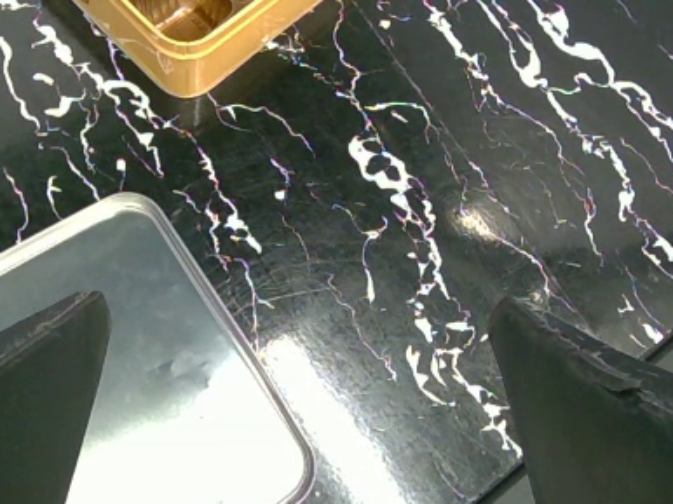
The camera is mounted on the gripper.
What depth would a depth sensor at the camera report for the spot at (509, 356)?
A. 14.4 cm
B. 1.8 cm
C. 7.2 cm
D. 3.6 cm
A.
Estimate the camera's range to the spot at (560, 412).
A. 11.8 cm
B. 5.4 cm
A.
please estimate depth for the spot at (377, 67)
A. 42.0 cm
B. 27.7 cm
A.
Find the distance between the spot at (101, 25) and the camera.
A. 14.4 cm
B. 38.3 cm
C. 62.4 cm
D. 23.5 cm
B.
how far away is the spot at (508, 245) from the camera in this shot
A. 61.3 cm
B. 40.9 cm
B.
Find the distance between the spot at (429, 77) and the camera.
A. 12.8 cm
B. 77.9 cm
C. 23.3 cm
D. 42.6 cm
D.
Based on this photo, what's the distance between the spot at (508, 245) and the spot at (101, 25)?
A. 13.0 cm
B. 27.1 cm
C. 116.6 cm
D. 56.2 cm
B.
